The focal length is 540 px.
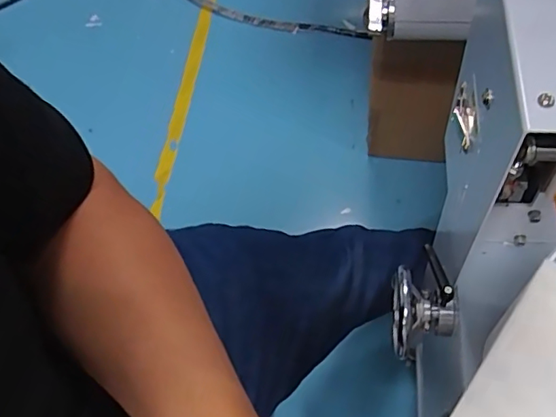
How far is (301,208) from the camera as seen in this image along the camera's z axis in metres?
1.469

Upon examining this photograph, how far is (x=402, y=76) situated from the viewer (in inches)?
40.07

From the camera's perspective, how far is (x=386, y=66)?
1.004 m

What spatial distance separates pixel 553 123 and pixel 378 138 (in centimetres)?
94.8

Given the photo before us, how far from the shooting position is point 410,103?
1.057 metres

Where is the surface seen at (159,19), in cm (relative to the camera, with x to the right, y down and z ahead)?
(-32.2, -52.8, 159.3)

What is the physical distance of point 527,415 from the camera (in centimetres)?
17.7

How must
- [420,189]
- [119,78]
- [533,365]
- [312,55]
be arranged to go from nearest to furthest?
1. [533,365]
2. [420,189]
3. [312,55]
4. [119,78]

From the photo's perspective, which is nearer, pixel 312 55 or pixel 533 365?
pixel 533 365

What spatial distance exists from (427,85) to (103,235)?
816 millimetres

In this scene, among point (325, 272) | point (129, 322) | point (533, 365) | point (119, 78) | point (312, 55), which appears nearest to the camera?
point (533, 365)

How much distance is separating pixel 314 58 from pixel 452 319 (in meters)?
1.075

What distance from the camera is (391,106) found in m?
1.089

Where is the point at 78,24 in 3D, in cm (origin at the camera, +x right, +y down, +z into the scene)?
(-55.6, -52.2, 165.4)

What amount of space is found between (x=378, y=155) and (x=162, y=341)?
41.65 inches

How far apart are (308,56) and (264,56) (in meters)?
0.139

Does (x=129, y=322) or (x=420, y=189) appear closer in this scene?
(x=129, y=322)

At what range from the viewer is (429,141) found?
116.0cm

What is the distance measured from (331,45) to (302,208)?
1.436 feet

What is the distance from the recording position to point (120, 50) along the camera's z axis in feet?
5.336

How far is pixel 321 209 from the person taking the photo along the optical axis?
1.403 metres

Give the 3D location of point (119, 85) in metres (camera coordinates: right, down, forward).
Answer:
(-0.439, -0.350, 1.630)
